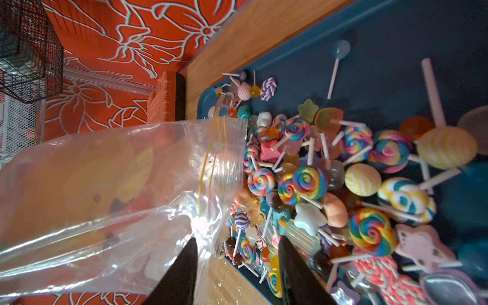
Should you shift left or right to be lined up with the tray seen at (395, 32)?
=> Right, no doubt.
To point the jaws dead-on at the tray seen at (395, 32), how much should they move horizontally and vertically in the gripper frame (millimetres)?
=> Aligning the claw with the tray seen at (395, 32) in the gripper's own frame takes 109 millimetres right and 103 millimetres up.
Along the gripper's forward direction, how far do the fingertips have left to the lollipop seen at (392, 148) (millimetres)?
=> I'd say 39 millimetres.
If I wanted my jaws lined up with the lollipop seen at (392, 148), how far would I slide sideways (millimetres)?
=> Roughly 101 millimetres right for the lollipop seen at (392, 148).
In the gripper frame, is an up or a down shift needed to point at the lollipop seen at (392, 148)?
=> In the gripper frame, the vertical direction toward the lollipop seen at (392, 148) is up.
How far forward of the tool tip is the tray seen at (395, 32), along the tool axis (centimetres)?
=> The tray seen at (395, 32): 8.0 centimetres.
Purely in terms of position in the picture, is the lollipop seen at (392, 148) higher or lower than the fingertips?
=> The lollipop seen at (392, 148) is higher in the picture.
